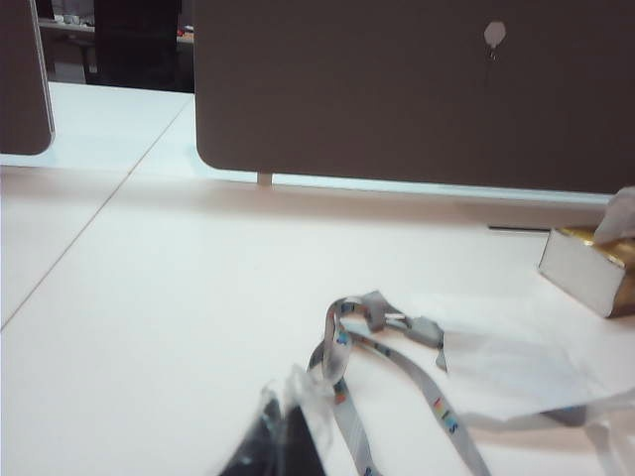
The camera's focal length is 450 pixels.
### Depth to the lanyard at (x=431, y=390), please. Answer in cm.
32.6 cm

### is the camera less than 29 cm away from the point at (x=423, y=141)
nope

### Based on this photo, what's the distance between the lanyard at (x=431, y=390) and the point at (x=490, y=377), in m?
0.057 m

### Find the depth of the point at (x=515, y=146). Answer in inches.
28.2 in

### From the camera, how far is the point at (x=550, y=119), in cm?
70.3 cm

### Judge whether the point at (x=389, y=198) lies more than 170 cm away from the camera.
nope

